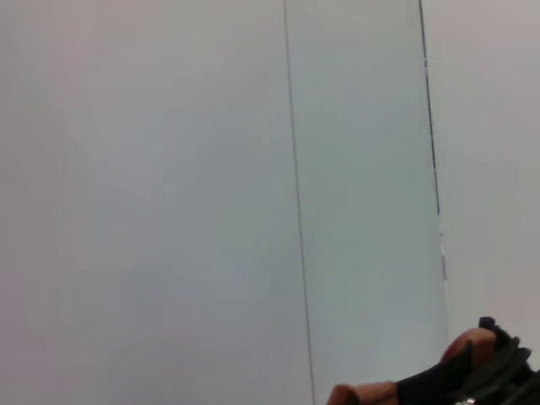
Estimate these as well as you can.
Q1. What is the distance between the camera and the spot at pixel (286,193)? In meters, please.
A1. roughly 0.647 m

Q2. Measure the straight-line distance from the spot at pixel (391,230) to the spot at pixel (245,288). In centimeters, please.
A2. roughly 31.2 cm

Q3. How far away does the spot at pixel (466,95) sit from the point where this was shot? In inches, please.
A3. roughly 34.4 in

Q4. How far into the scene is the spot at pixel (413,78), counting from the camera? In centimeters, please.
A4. roughly 87.3 cm

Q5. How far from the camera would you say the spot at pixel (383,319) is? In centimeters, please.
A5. roughly 77.3 cm

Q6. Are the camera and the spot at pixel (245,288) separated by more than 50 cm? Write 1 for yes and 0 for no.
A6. 1

